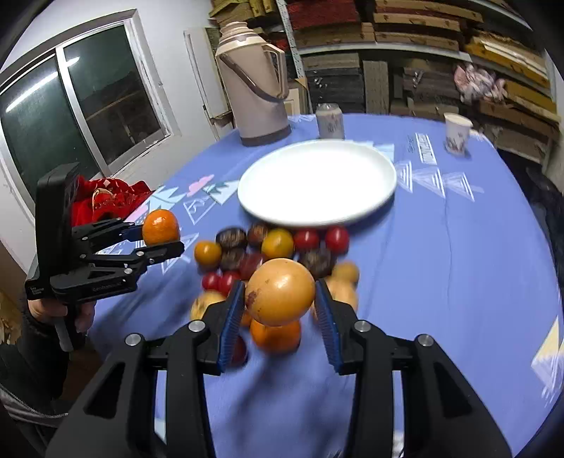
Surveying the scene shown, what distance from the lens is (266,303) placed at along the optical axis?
10.3 centimetres

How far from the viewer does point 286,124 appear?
1.904 feet

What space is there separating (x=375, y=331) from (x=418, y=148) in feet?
1.618

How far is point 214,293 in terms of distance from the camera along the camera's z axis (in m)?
0.214

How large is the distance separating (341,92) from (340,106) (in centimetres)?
10.5

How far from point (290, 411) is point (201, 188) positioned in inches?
17.97

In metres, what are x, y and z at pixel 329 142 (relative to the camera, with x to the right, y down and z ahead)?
(0.104, -0.184, 0.409)

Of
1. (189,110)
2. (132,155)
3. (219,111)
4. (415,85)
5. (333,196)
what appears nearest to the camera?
(333,196)

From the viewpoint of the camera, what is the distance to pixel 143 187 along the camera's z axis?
3.105 feet

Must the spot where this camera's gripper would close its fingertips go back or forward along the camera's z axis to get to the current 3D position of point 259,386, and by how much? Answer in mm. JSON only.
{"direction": "forward", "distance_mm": 31}

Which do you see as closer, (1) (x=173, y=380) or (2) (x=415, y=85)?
(1) (x=173, y=380)

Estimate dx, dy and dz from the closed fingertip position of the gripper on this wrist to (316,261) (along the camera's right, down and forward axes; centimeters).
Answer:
(4.0, -0.5, 9.9)

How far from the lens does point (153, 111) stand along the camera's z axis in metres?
1.180

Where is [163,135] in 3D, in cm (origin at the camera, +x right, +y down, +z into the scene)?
(-84.7, -70.6, 131.2)

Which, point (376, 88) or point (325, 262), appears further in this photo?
point (376, 88)

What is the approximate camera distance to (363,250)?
248mm

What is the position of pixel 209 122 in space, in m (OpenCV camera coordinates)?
(-0.544, -0.871, 1.497)

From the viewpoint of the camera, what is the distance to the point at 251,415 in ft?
0.455

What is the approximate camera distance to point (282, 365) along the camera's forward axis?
17.2 cm

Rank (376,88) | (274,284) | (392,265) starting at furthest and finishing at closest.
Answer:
(376,88)
(392,265)
(274,284)

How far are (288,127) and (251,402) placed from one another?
0.643 metres

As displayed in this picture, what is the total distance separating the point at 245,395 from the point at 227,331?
0.445 ft

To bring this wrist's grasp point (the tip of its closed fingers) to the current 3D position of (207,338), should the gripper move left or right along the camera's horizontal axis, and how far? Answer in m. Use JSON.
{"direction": "left", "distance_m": 0.028}

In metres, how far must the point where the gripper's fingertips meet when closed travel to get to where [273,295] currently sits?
0.026

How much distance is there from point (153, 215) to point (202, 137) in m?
1.551

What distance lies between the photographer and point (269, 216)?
27.2 centimetres

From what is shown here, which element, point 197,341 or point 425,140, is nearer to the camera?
point 197,341
